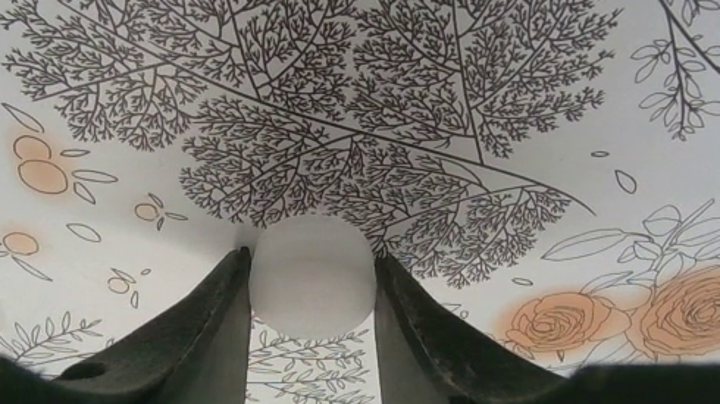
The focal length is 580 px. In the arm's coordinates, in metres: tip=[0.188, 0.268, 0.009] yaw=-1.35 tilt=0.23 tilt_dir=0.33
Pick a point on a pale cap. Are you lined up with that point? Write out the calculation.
Pale cap: at (310, 268)
Spot straight below the gripper: (315, 265)
Offset right in the picture ≈ -0.001 m
Offset up in the picture ≈ 0.010 m
Picture right, in the arm's axes = (cos(yaw), sin(yaw)) = (cos(-1.35), sin(-1.35)) = (0.219, -0.976)
Picture up, in the arm's axes = (-sin(yaw), cos(yaw)) = (0.976, 0.219)
Move = offset right * picture right + offset up * picture up = -0.001 * (0.219, -0.976) + 0.010 * (0.976, 0.219) = (0.010, 0.003) m
Goal = tip + move = (0.188, 0.268) + (0.010, 0.003) = (0.198, 0.271) m
Distance to move = sqrt(0.010^2 + 0.003^2) = 0.010 m
Lined up (within 0.02 m)? 0.010 < 0.02, so yes
